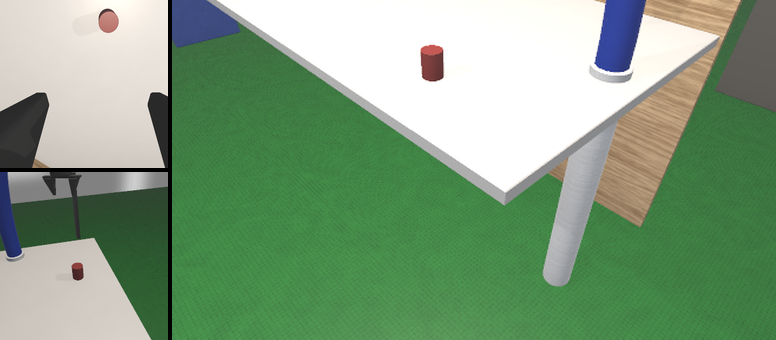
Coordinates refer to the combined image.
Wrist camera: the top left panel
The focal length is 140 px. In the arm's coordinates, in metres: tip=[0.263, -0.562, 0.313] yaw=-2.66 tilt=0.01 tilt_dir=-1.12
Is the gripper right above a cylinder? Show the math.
Cylinder: at (108, 21)
Spot straight below the gripper: (97, 16)
Error right in the image: about 0.023 m
Error up in the image: about -0.001 m
Image right, in the arm's axes = (cos(yaw), sin(yaw)) = (cos(-2.66), sin(-2.66)) = (-0.886, -0.463)
Image up, in the arm's axes = (-sin(yaw), cos(yaw)) = (0.463, -0.886)
Move = error right * image right + error up * image up = 0.023 * (-0.886, -0.463) + (-0.001) * (0.463, -0.886) = (-0.021, -0.010) m
Goal = tip + move = (0.263, -0.562) + (-0.021, -0.010) = (0.242, -0.572) m
Length of the move = sqrt((-0.021)^2 + (-0.010)^2) = 0.023 m
Lined up (within 0.02 m)? 0.023 >= 0.02, so no
